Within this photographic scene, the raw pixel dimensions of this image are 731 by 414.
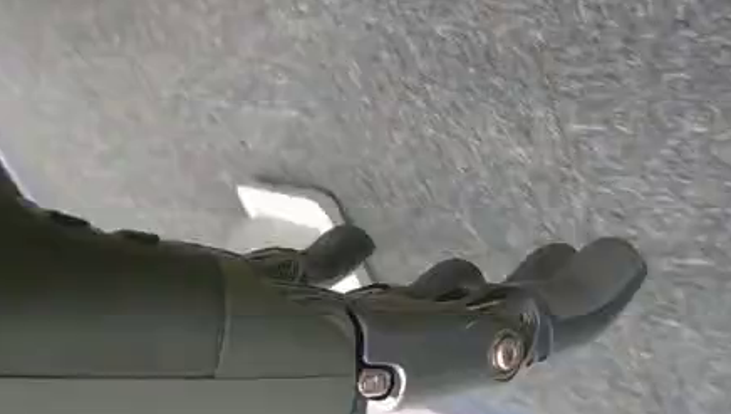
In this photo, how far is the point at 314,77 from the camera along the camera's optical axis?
116.9cm

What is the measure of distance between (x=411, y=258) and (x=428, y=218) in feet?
0.439

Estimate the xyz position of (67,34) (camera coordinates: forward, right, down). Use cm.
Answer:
(171.3, -67.7, -39.9)

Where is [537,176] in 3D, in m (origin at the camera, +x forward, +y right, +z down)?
(0.953, 0.231, -0.041)

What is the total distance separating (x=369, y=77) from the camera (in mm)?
1071

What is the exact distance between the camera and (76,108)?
195.6 cm

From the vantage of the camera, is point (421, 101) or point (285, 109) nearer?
point (421, 101)

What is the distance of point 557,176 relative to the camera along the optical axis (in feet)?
3.043

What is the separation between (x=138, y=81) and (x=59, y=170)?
0.932 meters

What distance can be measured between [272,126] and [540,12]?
67.0 cm

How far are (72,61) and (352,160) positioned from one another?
918 mm

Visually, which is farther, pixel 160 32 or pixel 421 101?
pixel 160 32

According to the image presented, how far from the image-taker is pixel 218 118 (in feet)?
4.798

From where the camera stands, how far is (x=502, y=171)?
0.993 metres

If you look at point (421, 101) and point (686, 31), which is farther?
point (421, 101)

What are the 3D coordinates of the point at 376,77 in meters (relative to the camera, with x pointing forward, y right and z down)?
(1.059, 0.018, -0.190)

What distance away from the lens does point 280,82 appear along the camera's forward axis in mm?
1244

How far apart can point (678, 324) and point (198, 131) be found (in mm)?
1037

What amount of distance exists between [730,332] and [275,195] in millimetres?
862

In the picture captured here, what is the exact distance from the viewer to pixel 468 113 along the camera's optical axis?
3.194ft

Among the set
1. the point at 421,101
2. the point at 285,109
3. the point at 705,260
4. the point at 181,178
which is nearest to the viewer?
the point at 705,260

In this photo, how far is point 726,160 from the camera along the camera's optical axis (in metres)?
0.741

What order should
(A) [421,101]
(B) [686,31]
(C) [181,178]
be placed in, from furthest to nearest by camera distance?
(C) [181,178], (A) [421,101], (B) [686,31]
